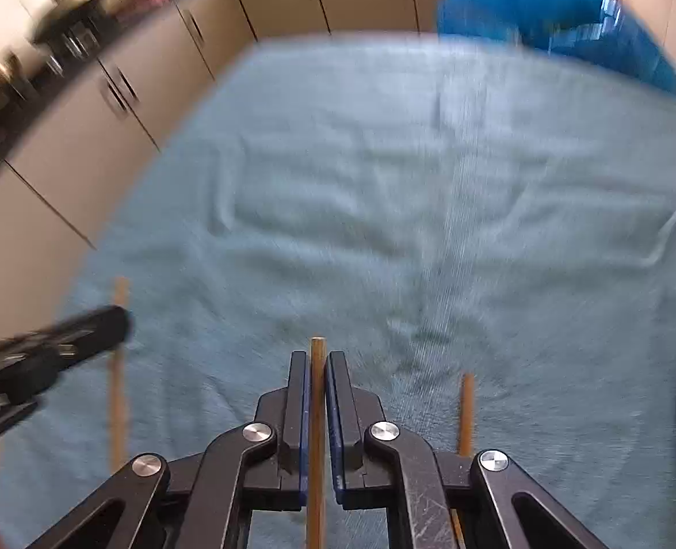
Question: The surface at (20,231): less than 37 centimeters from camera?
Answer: no

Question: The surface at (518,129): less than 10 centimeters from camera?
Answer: no

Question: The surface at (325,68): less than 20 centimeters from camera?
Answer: no

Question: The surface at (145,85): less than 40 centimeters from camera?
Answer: no

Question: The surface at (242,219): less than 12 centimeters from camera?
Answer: no

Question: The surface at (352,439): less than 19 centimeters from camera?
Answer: yes

